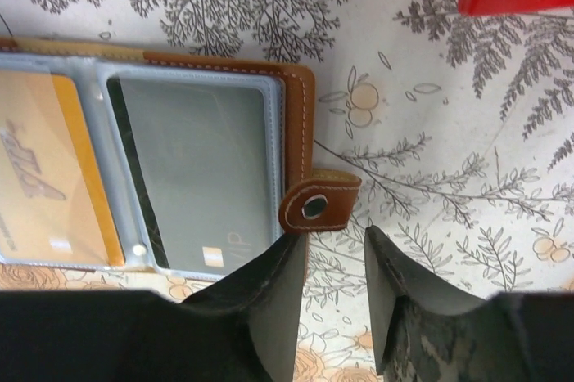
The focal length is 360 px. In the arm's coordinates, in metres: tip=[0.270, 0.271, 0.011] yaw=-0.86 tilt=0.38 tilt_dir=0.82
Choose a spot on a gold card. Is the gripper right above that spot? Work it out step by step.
Gold card: pixel (50, 222)
Going straight down, the gripper lands at: (335, 224)
Gap right in the image ≈ -0.120 m
Gap up in the image ≈ 0.005 m
Image right, in the arm's axes = (cos(yaw), sin(yaw)) = (cos(-0.86), sin(-0.86)) = (0.652, -0.758)
Image up, in the arm's axes = (-sin(yaw), cos(yaw)) = (0.758, 0.652)
Move = gap right · image right + gap up · image up = -0.120 · (0.652, -0.758) + 0.005 · (0.758, 0.652) = (-0.074, 0.094) m
Target = tip + move = (0.270, 0.271) + (-0.074, 0.094) = (0.196, 0.365) m
Distance to move = √((-0.074)² + 0.094²) = 0.120 m
Lined up (within 0.02 m)? 0.120 ≥ 0.02, so no
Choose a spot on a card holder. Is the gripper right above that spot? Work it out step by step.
Card holder: pixel (158, 193)
Going straight down, the gripper lands at: (335, 224)
Gap right in the image ≈ -0.068 m
Gap up in the image ≈ 0.021 m
Image right, in the arm's axes = (cos(yaw), sin(yaw)) = (cos(-0.86), sin(-0.86)) = (0.652, -0.758)
Image up, in the arm's axes = (-sin(yaw), cos(yaw)) = (0.758, 0.652)
Move = gap right · image right + gap up · image up = -0.068 · (0.652, -0.758) + 0.021 · (0.758, 0.652) = (-0.028, 0.065) m
Target = tip + move = (0.270, 0.271) + (-0.028, 0.065) = (0.242, 0.336) m
Distance to move = √((-0.028)² + 0.065²) = 0.071 m
Lined up (within 0.02 m)? 0.071 ≥ 0.02, so no
